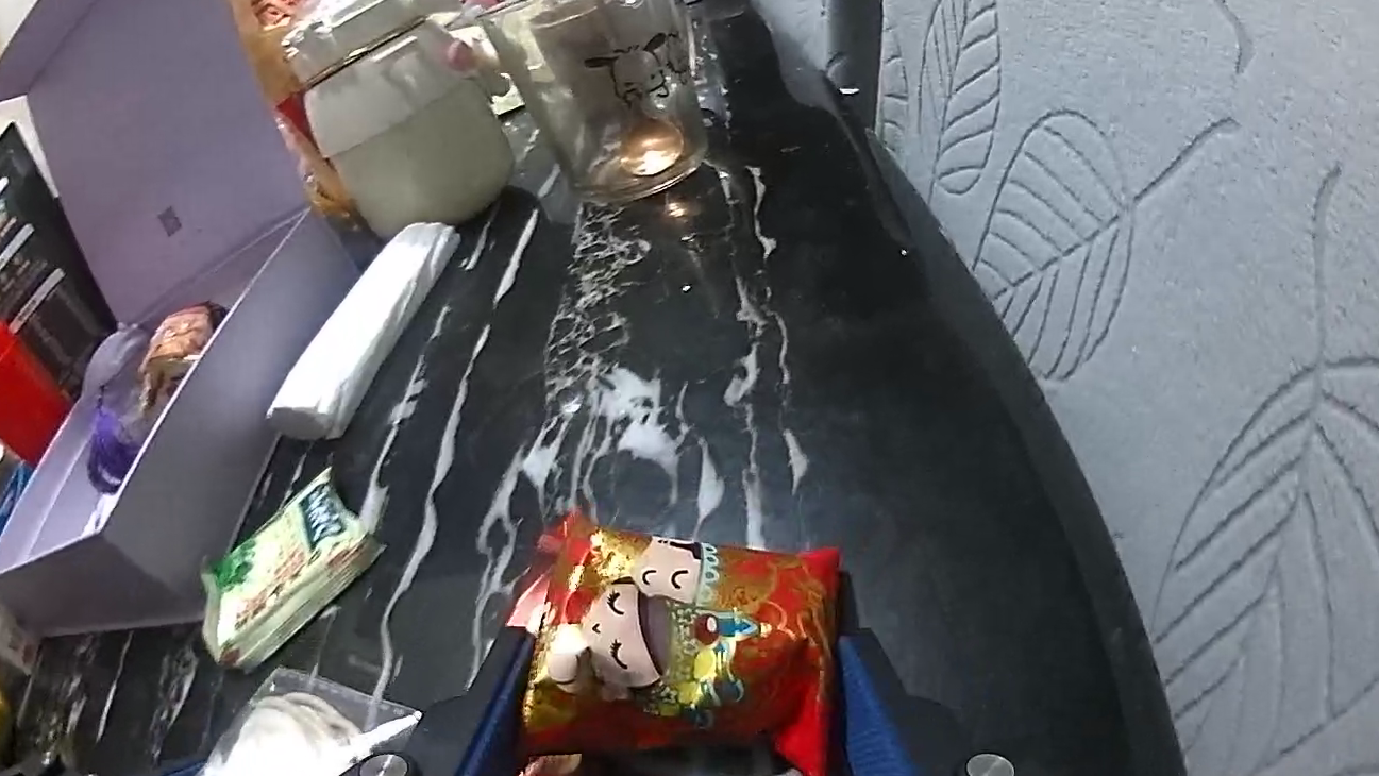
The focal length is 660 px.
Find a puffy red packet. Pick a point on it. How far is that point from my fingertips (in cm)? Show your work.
Where the fingertips would meet: at (694, 648), depth ≈ 12.9 cm
Puffy red packet: at (661, 642), depth ≈ 10.4 cm
Forward = object depth − fingertip depth = 10.4 − 12.9 = -2.5 cm
Right of the fingertips ≈ -0.5 cm
Down from the fingertips ≈ -0.8 cm
Distance = √(forward² + right² + down²) = √((-2.5)² + (-0.5)² + (-0.8)²) = 2.7 cm
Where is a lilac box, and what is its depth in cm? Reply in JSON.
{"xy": [178, 176], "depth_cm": 27.3}
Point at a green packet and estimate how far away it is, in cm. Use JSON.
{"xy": [314, 546], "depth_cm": 18.4}
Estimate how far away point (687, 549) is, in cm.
11.6
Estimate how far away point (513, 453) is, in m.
0.197
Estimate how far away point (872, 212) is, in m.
0.225
